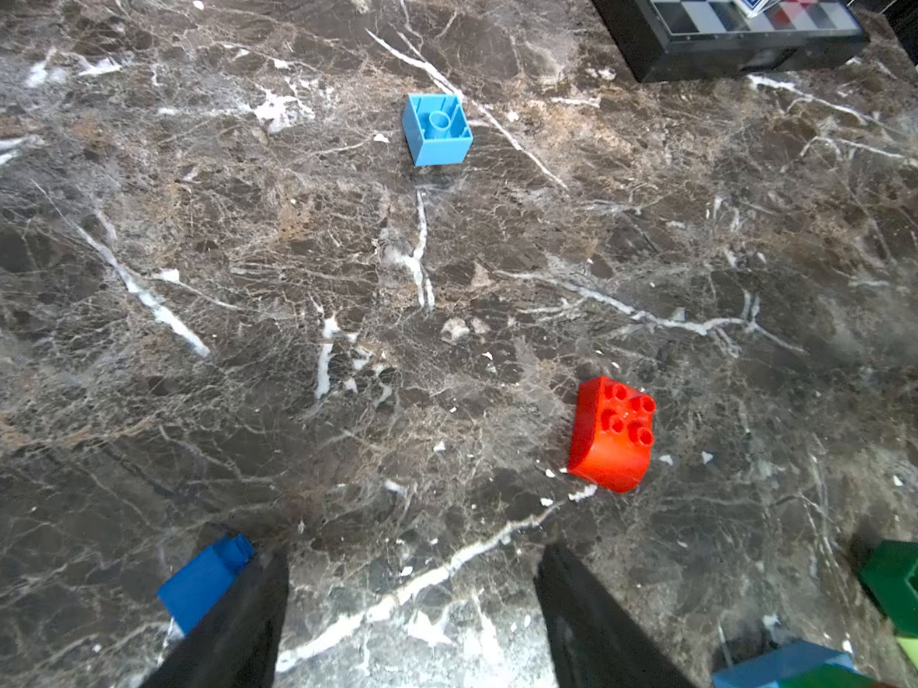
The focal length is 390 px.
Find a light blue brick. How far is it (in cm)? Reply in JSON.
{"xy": [437, 128], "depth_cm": 22.7}
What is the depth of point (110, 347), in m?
0.17
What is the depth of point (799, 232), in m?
0.31
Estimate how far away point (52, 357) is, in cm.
16.7
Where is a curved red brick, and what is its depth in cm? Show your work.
Pixel: (613, 432)
Edges: (604, 488), (621, 383)
Size in the image = sqrt((621 - 604)^2 + (488 - 383)^2) = 106 px
True size: about 5.1 cm
Distance from the camera = focal length * true size / size in the image = 390 * 5.1 / 106 = 18.8 cm
